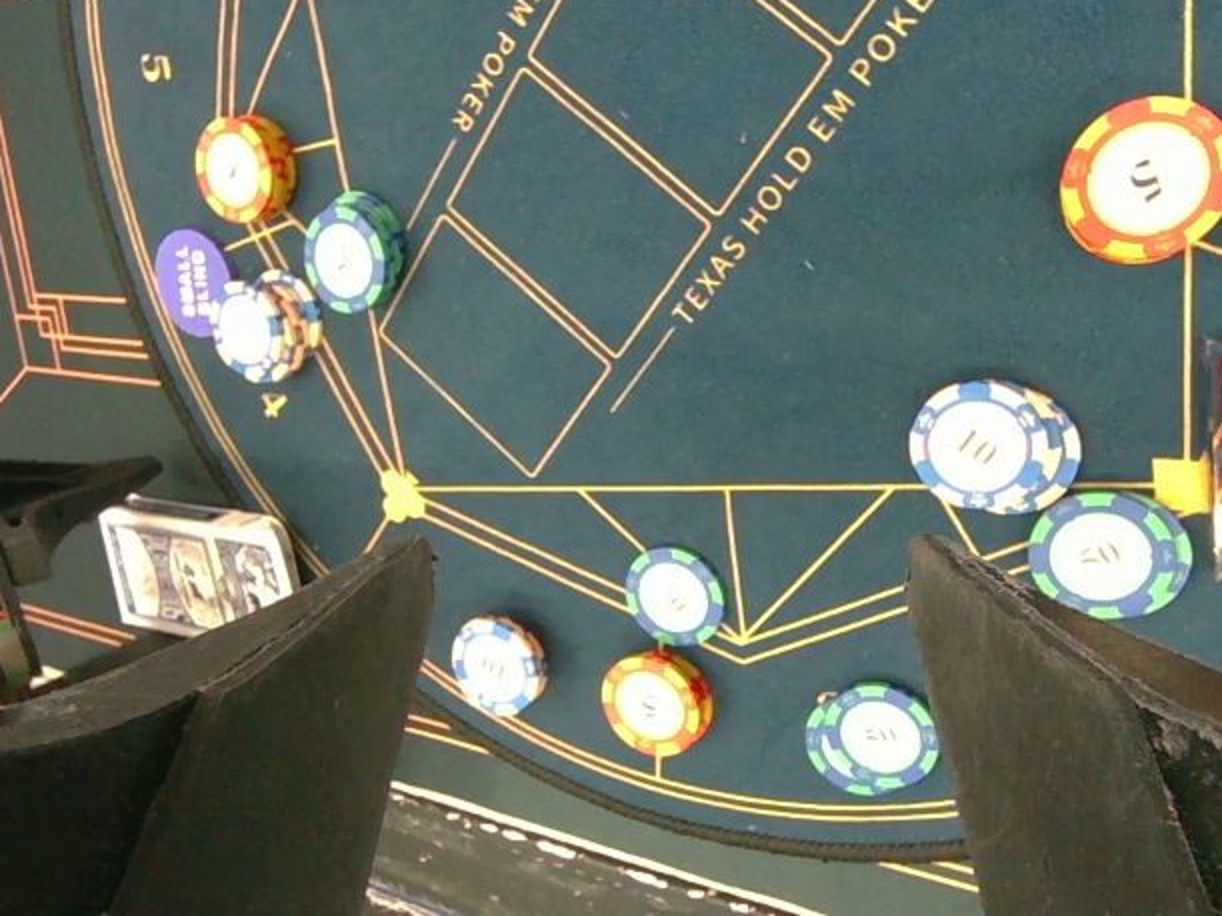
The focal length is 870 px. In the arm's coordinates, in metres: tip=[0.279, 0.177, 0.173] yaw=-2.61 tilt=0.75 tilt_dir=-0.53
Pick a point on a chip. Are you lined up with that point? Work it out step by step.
Chip: pixel (1113, 545)
Going straight down, the gripper lands at: (859, 453)
Error right in the picture ≈ 0.077 m
Error up in the picture ≈ -0.021 m
Picture right, in the arm's axes = (cos(yaw), sin(yaw)) = (cos(-2.61), sin(-2.61)) = (-0.862, -0.507)
Picture up, in the arm's axes = (-sin(yaw), cos(yaw)) = (0.507, -0.862)
Move = error right × picture right + error up × picture up = 0.077 × (-0.862, -0.507) + (-0.021) × (0.507, -0.862) = (-0.077, -0.021) m
Target = tip + move = (0.279, 0.177) + (-0.077, -0.021) = (0.202, 0.156) m
Length of the move = √((-0.077)² + (-0.021)²) = 0.080 m
Lined up (within 0.02 m)? 0.080 ≥ 0.02, so no
